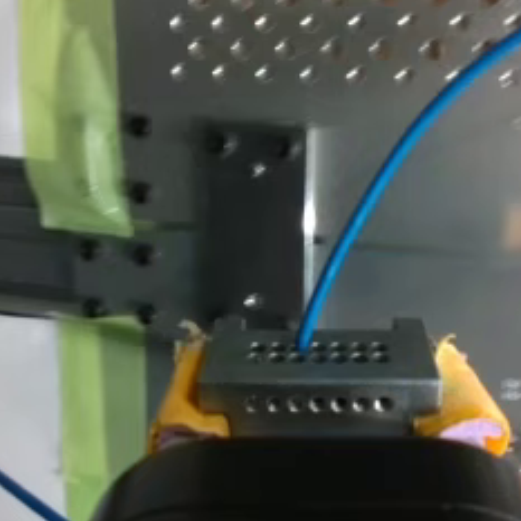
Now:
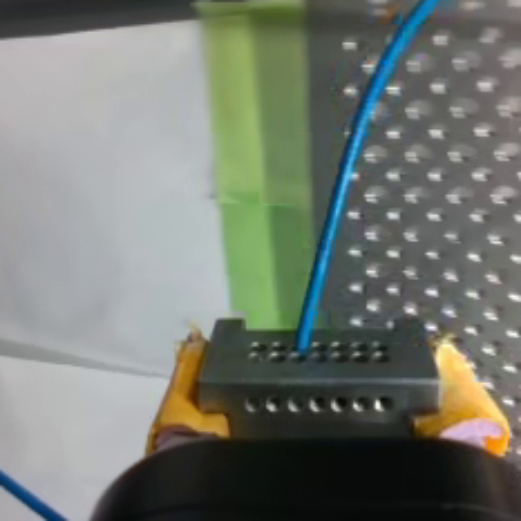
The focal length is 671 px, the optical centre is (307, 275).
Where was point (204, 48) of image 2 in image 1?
[58, 347]
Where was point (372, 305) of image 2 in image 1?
out of view
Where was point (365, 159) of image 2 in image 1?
hidden
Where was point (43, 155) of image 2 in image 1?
out of view
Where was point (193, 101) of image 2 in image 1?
[49, 388]
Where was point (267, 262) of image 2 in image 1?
out of view
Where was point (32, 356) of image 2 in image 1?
out of view
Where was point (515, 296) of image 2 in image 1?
out of view
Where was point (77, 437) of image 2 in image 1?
out of view
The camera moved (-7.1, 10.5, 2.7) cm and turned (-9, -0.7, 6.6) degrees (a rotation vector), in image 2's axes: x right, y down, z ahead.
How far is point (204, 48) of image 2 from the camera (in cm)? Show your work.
Match in image 1: (58, 347)
Lens distortion: small
With the camera's turn undone = (58, 347) rotated by (9, 0.7, -6.6) degrees = (73, 269)
Parallax in y = 269 − 48 = 221 px
Pixels from centre = 269 − 275 = -6 px
Depth = (focal length × move down − pixels from centre × move ahead) / parallax = (671 × 10.5 − (-6) × 2.7) / 221 = (7045.5 − (-16.2)) / 221 = 7061.7 / 221 = 32.0 cm
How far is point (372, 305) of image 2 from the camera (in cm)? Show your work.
Match in image 1: out of view, so can't triangulate
Estimated depth ≈ 35.5 cm
